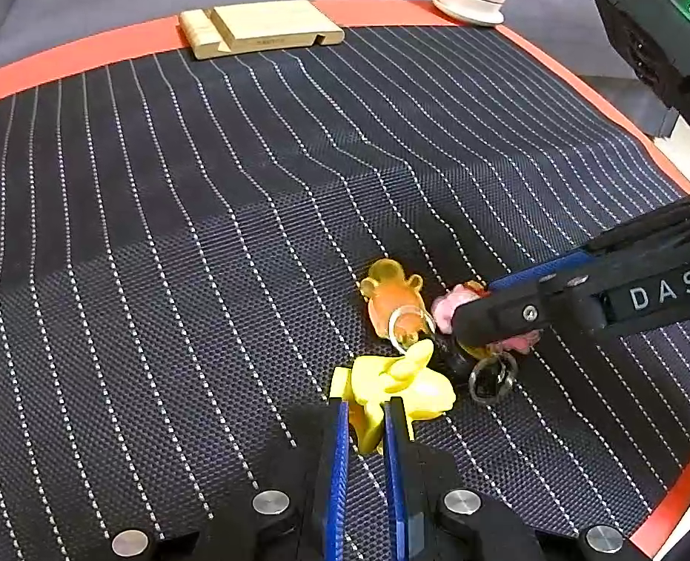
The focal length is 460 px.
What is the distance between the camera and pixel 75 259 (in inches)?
7.18

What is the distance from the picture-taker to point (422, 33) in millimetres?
404

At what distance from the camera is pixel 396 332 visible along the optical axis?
18.5cm

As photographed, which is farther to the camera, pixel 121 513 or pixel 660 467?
pixel 660 467

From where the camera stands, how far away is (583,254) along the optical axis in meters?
0.17

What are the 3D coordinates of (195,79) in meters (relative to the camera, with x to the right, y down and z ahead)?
(-0.107, -0.143, 0.290)

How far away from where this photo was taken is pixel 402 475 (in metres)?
0.08

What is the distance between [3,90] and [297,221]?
0.945ft

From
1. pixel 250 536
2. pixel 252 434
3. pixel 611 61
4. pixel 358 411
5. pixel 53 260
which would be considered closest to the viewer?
pixel 250 536

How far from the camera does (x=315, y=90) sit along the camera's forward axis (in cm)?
30.3

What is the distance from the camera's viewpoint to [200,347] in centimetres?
17.6

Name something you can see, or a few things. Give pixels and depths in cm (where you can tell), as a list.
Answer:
- wooden stand [260,32]: 32.0 cm
- key ring [492,374]
- dark mat [153,215]: 20.8 cm
- yellow toy [395,384]: 12.2 cm

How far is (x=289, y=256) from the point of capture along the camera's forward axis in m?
0.21

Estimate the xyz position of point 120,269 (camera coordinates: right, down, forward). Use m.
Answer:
(-0.099, -0.006, 0.184)

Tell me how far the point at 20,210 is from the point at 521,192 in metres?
0.30

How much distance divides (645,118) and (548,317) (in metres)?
1.62

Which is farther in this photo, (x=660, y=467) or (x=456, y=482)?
(x=660, y=467)

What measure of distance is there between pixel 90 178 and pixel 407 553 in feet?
0.79
